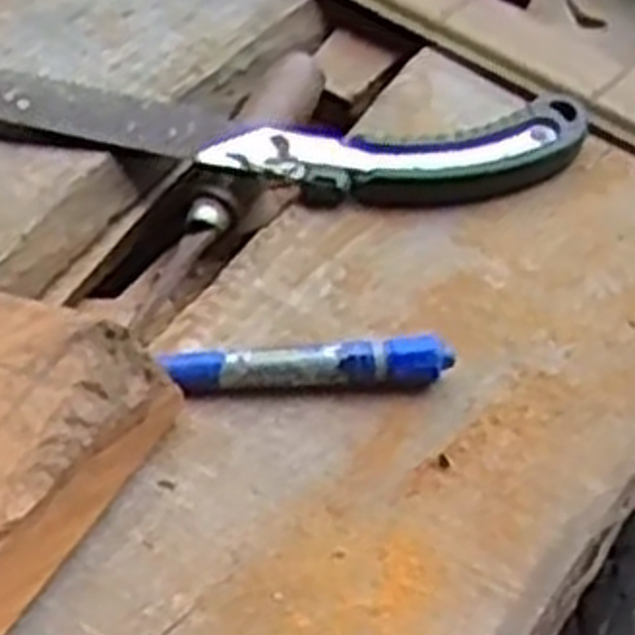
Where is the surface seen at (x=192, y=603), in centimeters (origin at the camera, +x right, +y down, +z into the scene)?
(-5.0, 11.4, 53.9)

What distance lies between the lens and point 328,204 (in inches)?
27.47

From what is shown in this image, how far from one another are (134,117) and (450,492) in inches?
10.50

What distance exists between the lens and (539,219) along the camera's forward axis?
710 mm

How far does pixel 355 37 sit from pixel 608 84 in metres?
0.146

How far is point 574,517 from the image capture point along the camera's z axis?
583 mm

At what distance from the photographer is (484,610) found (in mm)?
546

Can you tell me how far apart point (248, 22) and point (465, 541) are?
1.192ft

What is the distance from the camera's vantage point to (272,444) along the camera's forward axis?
600 mm

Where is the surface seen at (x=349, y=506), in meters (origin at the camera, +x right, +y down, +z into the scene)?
(0.014, 0.080, 0.579)

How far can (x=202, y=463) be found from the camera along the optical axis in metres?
0.587

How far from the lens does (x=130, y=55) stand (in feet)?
2.580

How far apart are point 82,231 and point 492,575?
275 millimetres

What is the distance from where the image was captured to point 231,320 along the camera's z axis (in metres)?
0.642

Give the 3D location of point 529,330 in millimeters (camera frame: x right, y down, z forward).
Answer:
(100, 7, 661)

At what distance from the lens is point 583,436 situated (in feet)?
2.009

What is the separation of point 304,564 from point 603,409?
0.162 m
